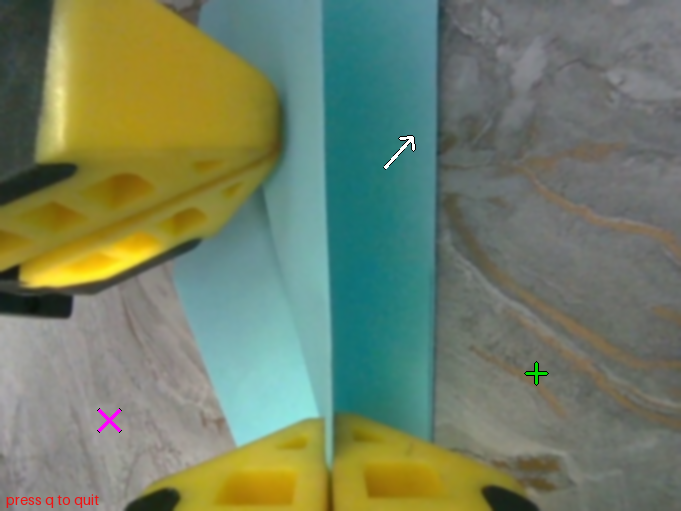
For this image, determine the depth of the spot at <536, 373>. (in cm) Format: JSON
{"answer_cm": 7.8}

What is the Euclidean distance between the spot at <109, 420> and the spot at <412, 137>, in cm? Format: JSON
{"answer_cm": 15.2}

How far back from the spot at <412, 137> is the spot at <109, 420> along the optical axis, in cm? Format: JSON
{"answer_cm": 7.2}

